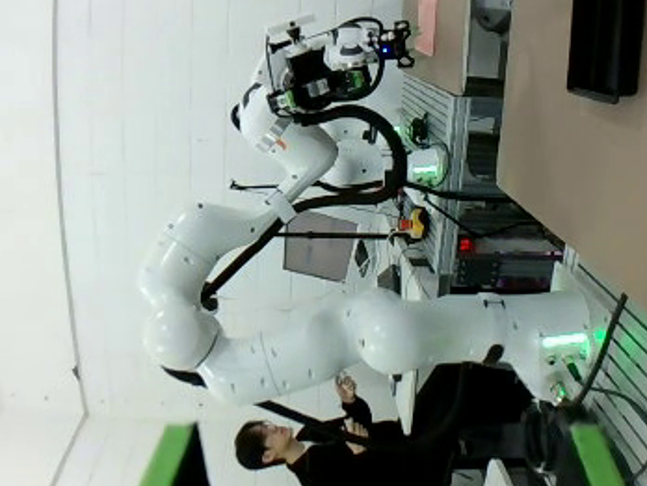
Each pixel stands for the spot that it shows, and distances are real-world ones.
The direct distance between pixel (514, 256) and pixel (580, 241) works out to 1.594 meters.
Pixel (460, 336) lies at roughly 1.016 meters from the camera.
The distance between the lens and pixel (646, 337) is 0.855 meters.
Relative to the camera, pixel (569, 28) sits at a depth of 0.751 meters.
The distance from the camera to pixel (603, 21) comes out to 0.710 meters.
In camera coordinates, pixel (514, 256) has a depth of 2.344 meters.
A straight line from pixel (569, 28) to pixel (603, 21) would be 0.049 meters long.
